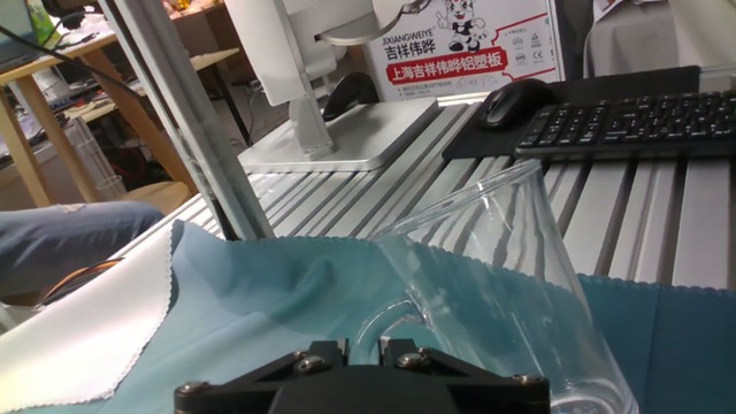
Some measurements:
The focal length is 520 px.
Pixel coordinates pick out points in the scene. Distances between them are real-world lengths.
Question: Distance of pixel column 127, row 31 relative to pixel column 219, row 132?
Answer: Around 9.6 cm

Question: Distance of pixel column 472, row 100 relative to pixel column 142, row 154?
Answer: Around 242.8 cm

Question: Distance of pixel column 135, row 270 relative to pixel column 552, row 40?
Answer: Around 211.7 cm

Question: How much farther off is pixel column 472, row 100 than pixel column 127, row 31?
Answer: Around 38.8 cm

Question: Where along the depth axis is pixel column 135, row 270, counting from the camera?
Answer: Around 52.6 cm

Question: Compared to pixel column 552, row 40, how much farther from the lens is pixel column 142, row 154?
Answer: Around 54.8 cm

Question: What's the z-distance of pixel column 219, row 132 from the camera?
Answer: Around 41.5 cm

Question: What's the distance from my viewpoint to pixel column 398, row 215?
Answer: Around 53.3 cm

